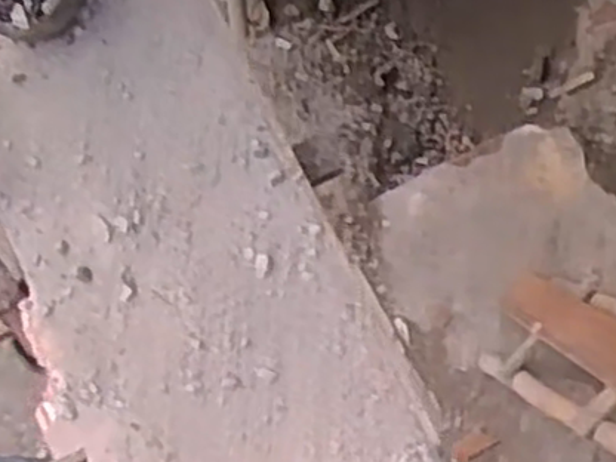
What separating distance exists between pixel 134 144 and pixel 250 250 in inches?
7.02

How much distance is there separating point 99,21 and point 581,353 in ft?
5.85

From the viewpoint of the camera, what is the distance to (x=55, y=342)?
1133 millimetres

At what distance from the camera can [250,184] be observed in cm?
116.4

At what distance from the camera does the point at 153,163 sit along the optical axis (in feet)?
3.81

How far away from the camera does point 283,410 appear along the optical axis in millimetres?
1139

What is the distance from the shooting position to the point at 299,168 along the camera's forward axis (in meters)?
1.17

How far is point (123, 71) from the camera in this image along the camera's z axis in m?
1.17

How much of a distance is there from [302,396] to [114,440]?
0.21m

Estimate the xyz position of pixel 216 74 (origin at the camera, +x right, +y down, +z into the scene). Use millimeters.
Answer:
(-102, -176, 1156)

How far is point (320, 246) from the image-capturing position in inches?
45.67

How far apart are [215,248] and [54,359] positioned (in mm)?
212

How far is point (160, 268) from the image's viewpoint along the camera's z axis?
1157mm

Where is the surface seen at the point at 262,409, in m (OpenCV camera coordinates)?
(-0.050, 0.196, 1.140)

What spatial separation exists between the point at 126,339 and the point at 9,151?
0.25 metres

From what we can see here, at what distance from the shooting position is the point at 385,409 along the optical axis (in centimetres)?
112.9

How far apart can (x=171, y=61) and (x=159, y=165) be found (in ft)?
0.39

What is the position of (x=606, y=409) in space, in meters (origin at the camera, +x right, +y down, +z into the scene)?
(0.702, 0.420, 2.429)
